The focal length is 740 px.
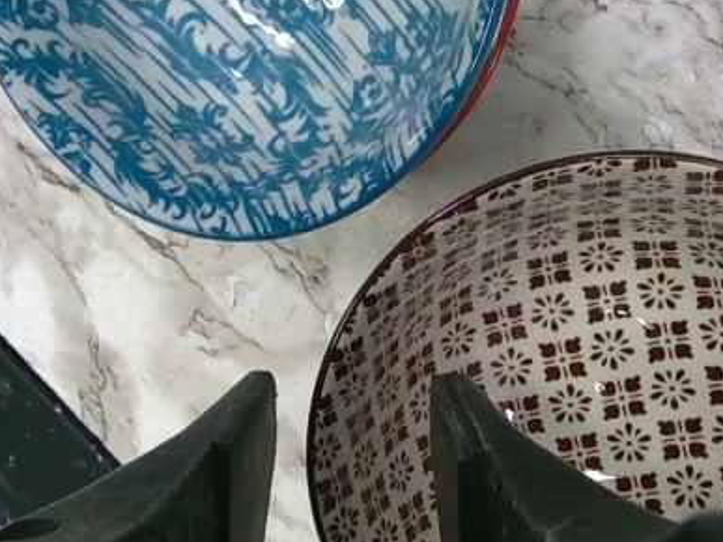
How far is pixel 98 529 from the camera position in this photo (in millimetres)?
73

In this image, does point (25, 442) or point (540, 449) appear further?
point (25, 442)

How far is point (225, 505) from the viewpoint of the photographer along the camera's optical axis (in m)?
0.10

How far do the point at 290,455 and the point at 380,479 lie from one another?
0.350ft

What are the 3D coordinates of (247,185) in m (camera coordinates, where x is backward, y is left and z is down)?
(-0.164, 0.025, -0.019)

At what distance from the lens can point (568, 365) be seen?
18.1cm

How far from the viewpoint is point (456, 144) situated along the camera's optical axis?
21.4 centimetres

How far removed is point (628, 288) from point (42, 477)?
23.9 centimetres

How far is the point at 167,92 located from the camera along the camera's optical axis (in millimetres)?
182

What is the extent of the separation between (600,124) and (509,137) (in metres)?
0.03

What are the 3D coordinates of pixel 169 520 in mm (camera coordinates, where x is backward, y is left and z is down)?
(-76, 20, 26)

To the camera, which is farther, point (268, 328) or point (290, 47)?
point (268, 328)

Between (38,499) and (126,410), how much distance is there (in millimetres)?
63

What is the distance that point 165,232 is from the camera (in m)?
0.25

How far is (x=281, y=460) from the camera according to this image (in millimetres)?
256

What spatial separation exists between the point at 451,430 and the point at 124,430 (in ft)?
0.65

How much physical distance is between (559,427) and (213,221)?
10.0 cm

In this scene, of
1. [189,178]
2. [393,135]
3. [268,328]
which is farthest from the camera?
[268,328]

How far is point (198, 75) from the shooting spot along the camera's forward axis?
185mm

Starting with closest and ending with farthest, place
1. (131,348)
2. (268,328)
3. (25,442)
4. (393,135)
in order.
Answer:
(393,135) → (268,328) → (131,348) → (25,442)

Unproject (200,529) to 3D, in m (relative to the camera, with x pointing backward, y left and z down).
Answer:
(-0.085, 0.019, 0.030)

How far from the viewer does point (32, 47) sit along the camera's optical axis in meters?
0.16
